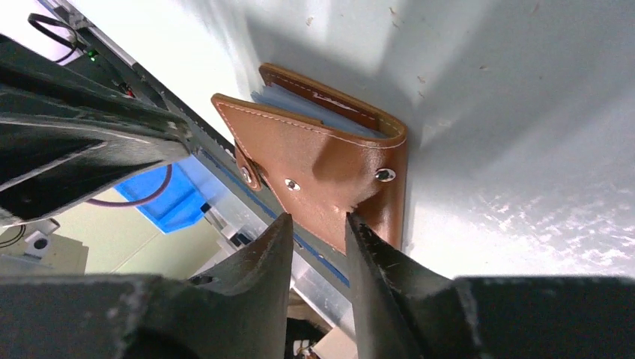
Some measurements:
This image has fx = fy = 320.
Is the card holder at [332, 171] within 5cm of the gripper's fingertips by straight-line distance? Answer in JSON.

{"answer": true}

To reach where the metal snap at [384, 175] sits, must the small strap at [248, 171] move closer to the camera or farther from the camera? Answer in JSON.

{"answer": "closer"}

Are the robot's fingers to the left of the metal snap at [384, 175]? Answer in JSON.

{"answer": true}

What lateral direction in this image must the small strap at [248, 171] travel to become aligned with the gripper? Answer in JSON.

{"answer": "right"}

